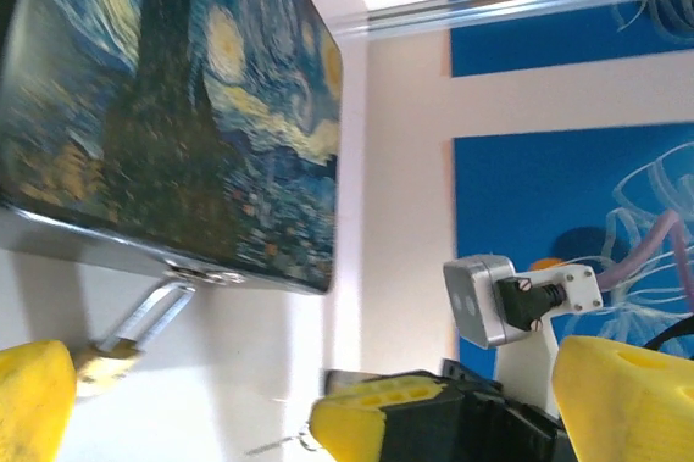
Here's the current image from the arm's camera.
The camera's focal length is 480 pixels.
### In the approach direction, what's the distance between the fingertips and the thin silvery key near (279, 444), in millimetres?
Close to 206 mm.

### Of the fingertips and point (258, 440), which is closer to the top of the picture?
The fingertips are nearer the top of the picture than point (258, 440).

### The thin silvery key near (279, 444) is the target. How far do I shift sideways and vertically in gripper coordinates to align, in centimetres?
The gripper should go 2.6 cm to the left and 32.5 cm down.

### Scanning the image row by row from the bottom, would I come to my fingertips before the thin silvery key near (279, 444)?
No.

